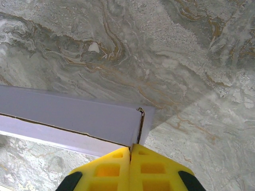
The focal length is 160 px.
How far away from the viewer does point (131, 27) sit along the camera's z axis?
26.2 cm

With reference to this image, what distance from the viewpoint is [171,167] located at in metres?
0.066

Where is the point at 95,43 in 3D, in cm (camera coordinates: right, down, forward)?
(-5.8, -9.1, 27.4)

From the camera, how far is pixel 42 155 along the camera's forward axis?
11.18 inches

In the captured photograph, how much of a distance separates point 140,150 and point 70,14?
29.6cm

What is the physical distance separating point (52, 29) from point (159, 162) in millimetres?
315

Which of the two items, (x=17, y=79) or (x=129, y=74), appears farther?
(x=17, y=79)

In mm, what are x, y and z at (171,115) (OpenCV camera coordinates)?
(67, 31, 241)

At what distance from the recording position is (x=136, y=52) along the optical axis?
0.258m

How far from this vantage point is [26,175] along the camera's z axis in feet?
0.946

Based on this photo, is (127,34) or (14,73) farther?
(14,73)

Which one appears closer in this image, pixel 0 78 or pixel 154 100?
pixel 154 100

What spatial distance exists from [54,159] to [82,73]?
0.164m

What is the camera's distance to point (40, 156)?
0.285 m

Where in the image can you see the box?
[80,115]

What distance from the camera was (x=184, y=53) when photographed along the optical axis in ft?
0.793

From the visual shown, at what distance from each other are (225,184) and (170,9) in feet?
0.906

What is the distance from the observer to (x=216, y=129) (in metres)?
0.226
